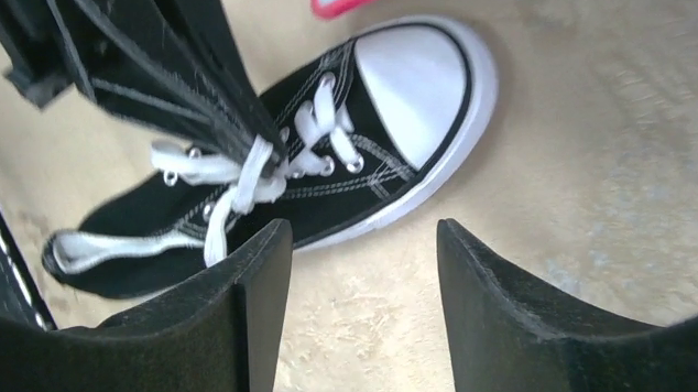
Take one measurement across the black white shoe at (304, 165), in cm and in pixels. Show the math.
Actual span ≈ 24.9 cm
Edge pixels: (77, 287), (494, 65)
Apparent span = √((494 − 77)² + (287 − 65)²) = 472 px
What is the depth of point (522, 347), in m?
0.066
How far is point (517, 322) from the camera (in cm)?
7.1
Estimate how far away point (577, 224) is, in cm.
23.5
